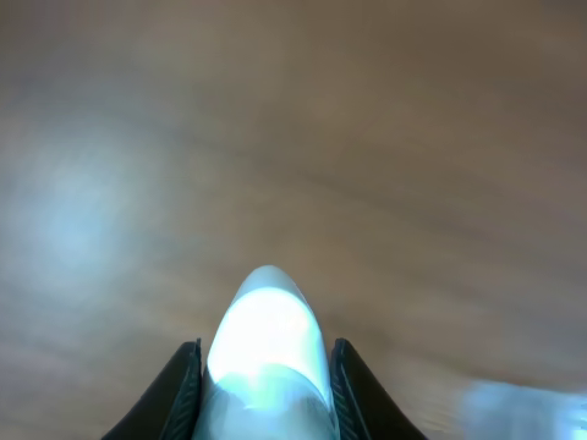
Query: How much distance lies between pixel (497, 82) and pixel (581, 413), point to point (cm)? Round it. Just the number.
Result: 27
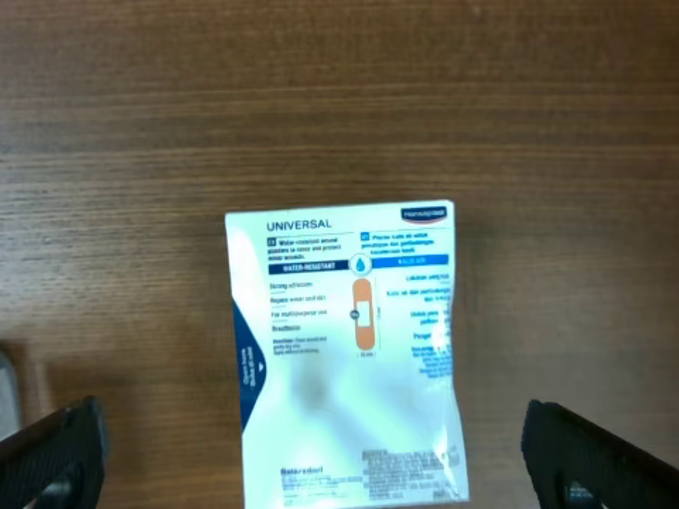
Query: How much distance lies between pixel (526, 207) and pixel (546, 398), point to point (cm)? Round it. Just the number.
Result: 8
